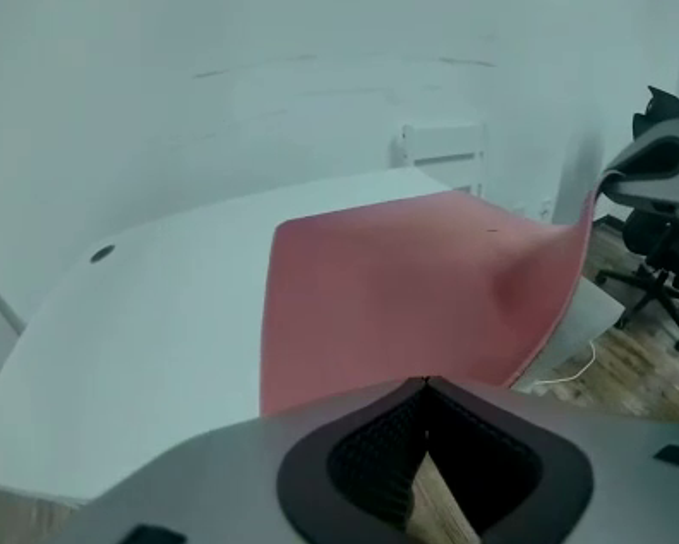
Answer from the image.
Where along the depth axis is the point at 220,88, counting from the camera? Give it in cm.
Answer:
The point at 220,88 sits about 60.1 centimeters away.
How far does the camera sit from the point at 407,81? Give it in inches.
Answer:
Approximately 26.9 inches.
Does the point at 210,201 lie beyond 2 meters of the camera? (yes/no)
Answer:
no
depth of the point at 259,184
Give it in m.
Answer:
The camera is 0.772 meters from the point at 259,184.
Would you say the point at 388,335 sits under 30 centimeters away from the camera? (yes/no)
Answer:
yes
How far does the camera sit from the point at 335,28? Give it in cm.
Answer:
56.3 centimeters, roughly.
